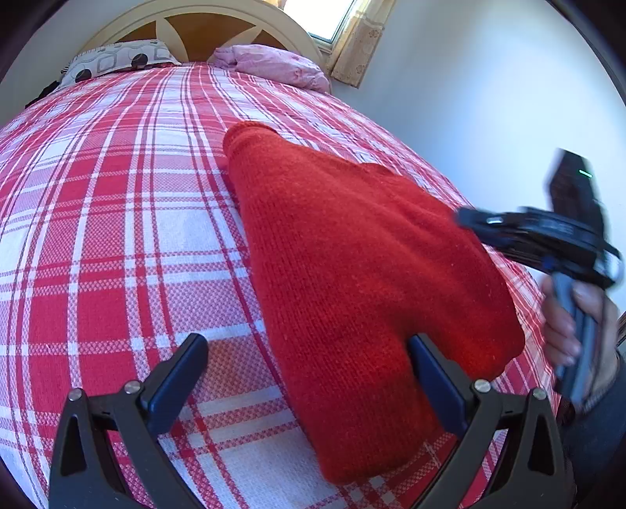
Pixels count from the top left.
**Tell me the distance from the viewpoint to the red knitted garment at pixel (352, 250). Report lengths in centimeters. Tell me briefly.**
11.8 centimetres from the camera.

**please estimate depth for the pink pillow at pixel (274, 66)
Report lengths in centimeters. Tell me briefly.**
Maybe 82.4 centimetres.

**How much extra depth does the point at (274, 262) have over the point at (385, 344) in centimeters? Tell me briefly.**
The point at (274, 262) is farther by 2.2 centimetres.

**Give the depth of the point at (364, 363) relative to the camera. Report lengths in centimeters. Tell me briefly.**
It's about 8.8 centimetres away.

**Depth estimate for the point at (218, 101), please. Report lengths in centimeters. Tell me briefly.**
Its depth is about 39.7 centimetres.

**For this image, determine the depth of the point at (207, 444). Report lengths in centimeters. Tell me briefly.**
It's roughly 7.9 centimetres from the lens.

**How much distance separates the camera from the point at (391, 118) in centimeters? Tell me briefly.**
It's 169.8 centimetres away.

